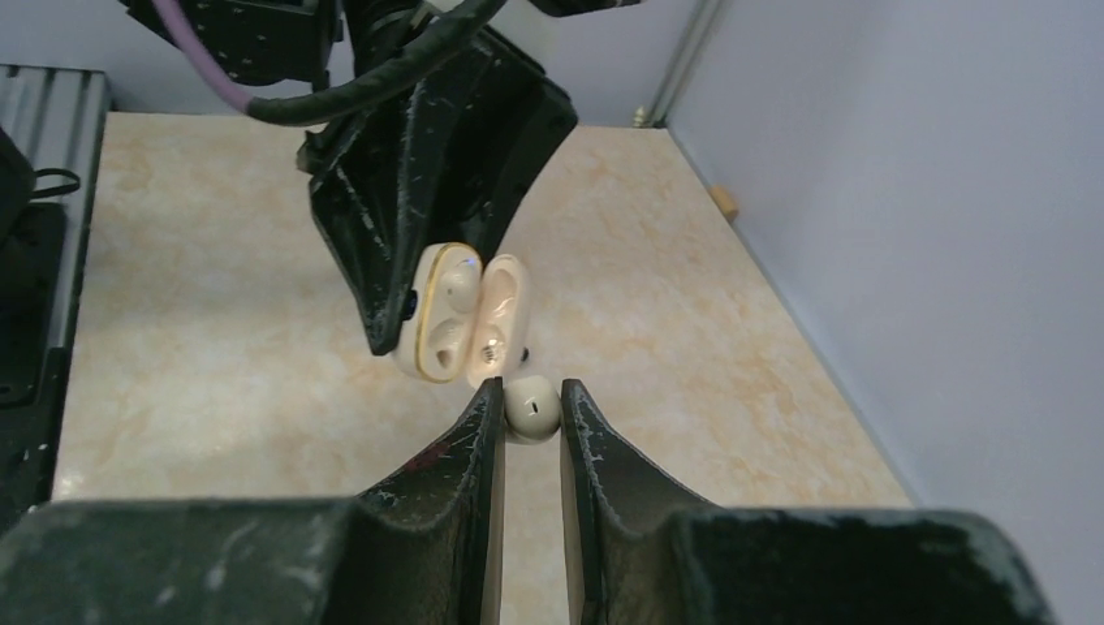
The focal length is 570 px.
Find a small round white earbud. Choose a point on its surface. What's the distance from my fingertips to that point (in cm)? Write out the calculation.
Where the fingertips would meet: pixel (537, 394), depth ≈ 14.9 cm
Small round white earbud: pixel (530, 391), depth ≈ 14.3 cm
Ahead = object depth - fingertip depth = 14.3 - 14.9 = -0.6 cm
Right of the fingertips ≈ -0.2 cm
Down from the fingertips ≈ -0.1 cm
Straight-line distance = sqrt(ahead^2 + right^2 + down^2) = sqrt((-0.6)^2 + (-0.2)^2 + (-0.1)^2) = 0.6 cm
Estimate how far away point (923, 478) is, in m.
0.579
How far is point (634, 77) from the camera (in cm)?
84.7
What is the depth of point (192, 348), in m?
0.455
